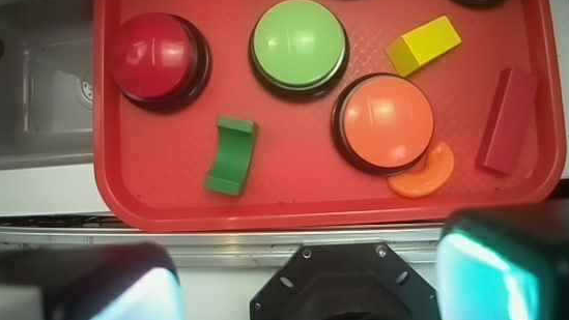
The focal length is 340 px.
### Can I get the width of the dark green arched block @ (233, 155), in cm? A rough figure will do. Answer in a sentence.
In reality, the dark green arched block @ (233, 155) is 3 centimeters wide.

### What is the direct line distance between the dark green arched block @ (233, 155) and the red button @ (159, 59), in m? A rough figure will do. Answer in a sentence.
The dark green arched block @ (233, 155) and the red button @ (159, 59) are 0.10 meters apart.

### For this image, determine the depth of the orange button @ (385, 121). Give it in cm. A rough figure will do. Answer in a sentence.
The distance from the camera to the orange button @ (385, 121) is 27 centimeters.

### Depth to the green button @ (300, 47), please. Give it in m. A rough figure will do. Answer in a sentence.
In camera coordinates, the green button @ (300, 47) has a depth of 0.27 meters.

